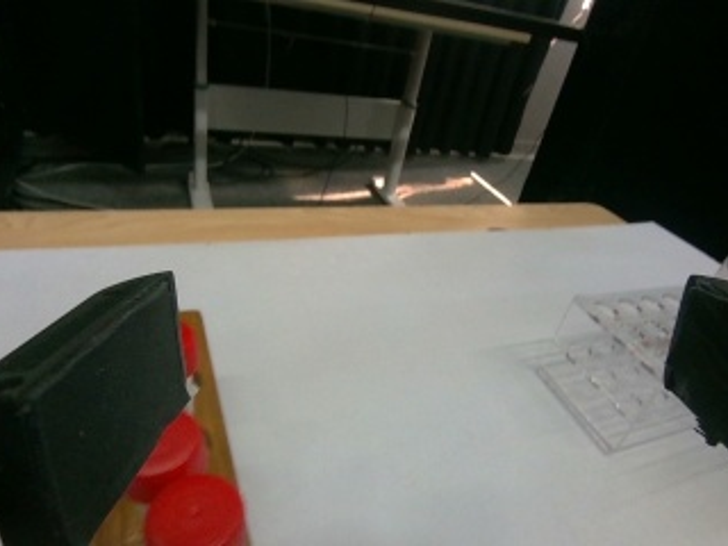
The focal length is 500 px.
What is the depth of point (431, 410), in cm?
32.2
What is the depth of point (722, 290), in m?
0.080
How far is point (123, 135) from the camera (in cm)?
154.2
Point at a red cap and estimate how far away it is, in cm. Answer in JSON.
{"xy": [194, 515], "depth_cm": 15.3}
